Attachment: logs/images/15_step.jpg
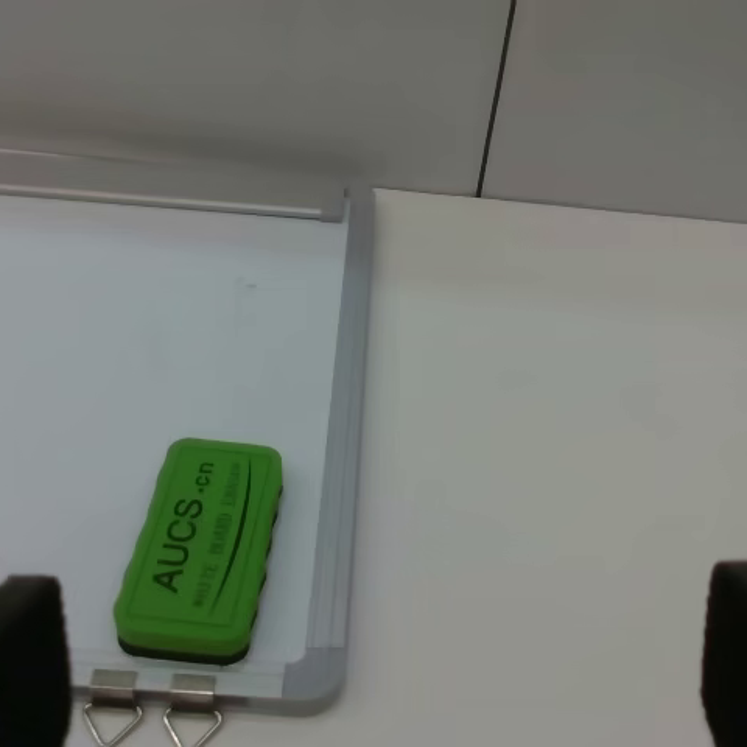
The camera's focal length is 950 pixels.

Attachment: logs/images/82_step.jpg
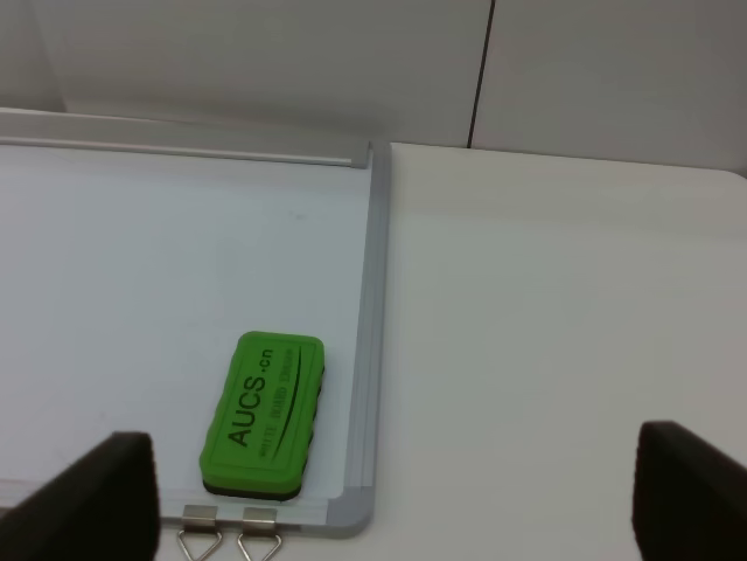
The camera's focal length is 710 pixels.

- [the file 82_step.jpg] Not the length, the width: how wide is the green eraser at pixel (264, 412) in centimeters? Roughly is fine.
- 6 cm
